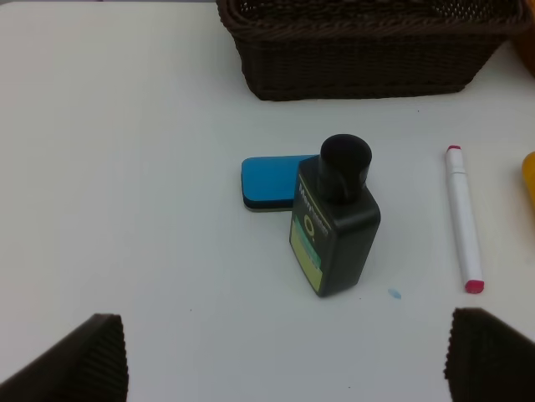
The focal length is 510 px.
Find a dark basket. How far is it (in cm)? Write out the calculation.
Pixel: (303, 49)
Opposite edges: (238, 50), (494, 50)
Apparent size = 494 - 238 = 256 px
Physical size ≈ 24.6 cm
Depth = focal length × physical size / apparent size = 510 × 24.6 / 256 = 49.0 cm
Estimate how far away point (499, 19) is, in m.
0.462
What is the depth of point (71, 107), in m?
0.502
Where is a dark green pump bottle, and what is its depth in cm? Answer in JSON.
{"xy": [335, 213], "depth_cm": 32.4}
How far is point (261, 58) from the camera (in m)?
0.463
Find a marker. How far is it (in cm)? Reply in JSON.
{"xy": [466, 242], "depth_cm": 42.2}
